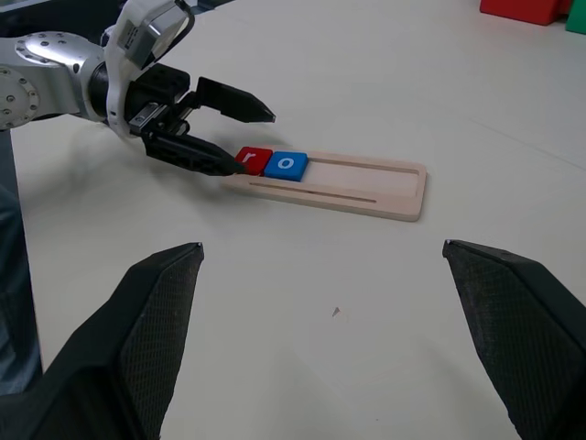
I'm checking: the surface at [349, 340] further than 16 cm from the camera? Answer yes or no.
yes
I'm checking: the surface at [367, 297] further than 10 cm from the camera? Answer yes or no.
yes
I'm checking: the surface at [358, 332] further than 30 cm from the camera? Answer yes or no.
no
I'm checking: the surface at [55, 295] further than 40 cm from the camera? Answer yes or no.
no
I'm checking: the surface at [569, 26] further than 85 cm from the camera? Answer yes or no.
no
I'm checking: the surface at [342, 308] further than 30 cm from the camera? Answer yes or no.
no
